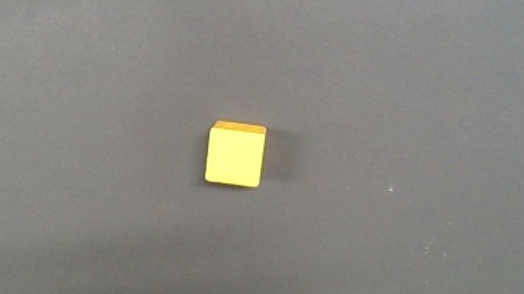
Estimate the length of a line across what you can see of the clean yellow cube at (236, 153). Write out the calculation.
Actual size ≈ 4.9 cm
Endpoints: (209, 150), (262, 157)
Size in pixels = sqrt((262 - 209)^2 + (157 - 150)^2) = 53 px
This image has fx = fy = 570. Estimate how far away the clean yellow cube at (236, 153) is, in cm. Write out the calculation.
Distance = focal length * actual size / size in pixels = 570 * 4.9 / 53 = 52.7 cm
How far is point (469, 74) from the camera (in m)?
0.541
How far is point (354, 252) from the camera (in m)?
0.577
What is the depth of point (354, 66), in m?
0.548
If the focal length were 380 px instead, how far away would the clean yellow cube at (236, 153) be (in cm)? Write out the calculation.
Distance = focal length * actual size / size in pixels = 380 * 4.9 / 53 = 35.1 cm
